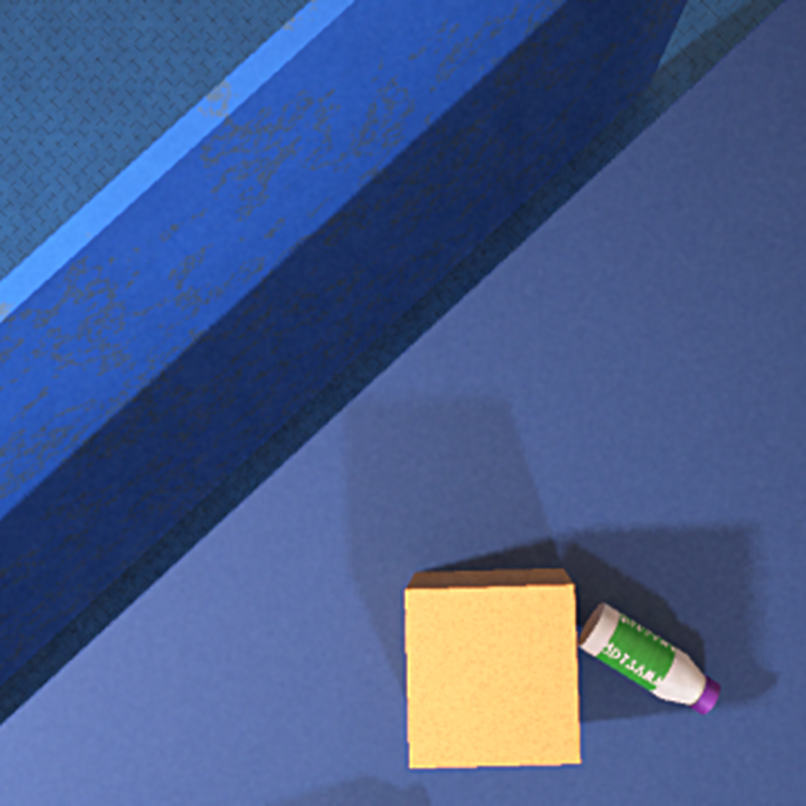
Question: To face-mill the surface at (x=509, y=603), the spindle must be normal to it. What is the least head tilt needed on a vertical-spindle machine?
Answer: 0 degrees

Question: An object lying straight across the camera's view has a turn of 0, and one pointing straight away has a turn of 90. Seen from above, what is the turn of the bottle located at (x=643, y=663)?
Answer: 32 degrees

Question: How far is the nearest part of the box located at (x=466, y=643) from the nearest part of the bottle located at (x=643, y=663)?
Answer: 0.9 cm

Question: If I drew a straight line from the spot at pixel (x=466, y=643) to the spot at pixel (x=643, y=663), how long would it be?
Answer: 15.8 cm

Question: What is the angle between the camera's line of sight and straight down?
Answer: 6 degrees

